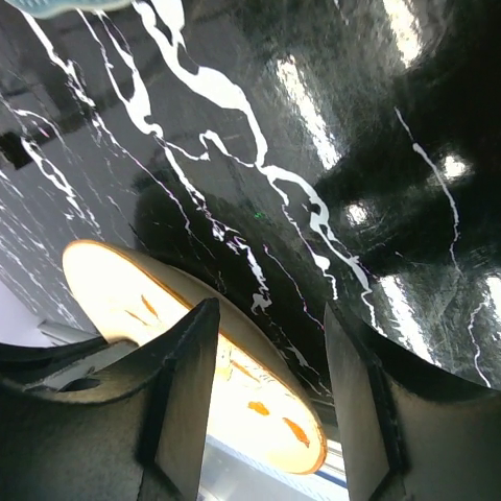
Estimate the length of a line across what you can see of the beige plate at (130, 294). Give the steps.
Actual size: about 17.7 cm
Edge pixels: (82, 240), (322, 462)
Size in pixels = sqrt((322 - 82)^2 + (462 - 240)^2) = 327 px
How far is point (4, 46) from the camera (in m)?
0.189
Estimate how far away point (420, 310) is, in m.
0.140
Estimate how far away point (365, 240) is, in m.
0.134
